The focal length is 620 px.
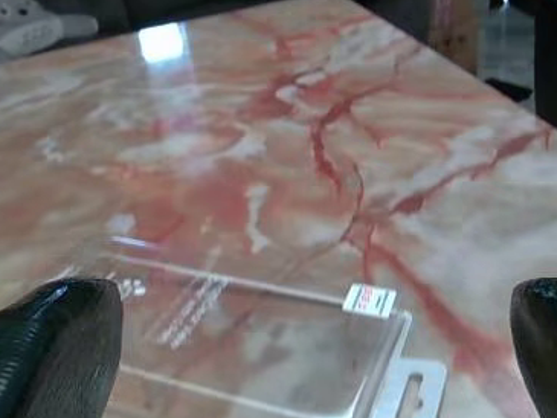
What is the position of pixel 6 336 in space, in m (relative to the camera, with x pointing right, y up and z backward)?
(-0.033, -0.015, -0.073)

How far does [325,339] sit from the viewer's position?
0.867ft

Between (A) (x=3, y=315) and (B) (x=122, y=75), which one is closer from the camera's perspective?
(A) (x=3, y=315)

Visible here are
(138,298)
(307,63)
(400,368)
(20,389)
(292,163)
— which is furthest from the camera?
(307,63)

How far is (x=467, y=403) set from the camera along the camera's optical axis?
224 mm

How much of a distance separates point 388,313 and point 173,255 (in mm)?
127

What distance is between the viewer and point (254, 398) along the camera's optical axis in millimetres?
240

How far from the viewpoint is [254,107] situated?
1.672ft

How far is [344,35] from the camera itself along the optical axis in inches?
25.43

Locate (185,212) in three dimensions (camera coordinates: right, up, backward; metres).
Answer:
(-0.057, -0.003, -0.377)

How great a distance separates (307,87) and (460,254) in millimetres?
267

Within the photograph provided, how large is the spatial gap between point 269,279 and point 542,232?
13.8 centimetres

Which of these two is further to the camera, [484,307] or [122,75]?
[122,75]

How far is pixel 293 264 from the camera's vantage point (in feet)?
1.03

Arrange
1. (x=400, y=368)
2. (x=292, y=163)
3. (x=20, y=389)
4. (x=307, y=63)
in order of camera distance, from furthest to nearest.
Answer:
(x=307, y=63) → (x=292, y=163) → (x=400, y=368) → (x=20, y=389)

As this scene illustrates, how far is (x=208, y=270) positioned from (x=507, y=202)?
6.50 inches

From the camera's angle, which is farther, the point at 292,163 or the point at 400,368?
the point at 292,163

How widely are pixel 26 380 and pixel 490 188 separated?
0.32m

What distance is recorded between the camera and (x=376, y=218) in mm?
340

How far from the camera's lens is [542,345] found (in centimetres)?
9.1

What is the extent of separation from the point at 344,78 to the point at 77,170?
23.4 cm

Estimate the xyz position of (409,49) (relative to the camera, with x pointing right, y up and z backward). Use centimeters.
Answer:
(12.0, 14.5, -57.8)

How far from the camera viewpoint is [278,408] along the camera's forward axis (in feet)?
0.77
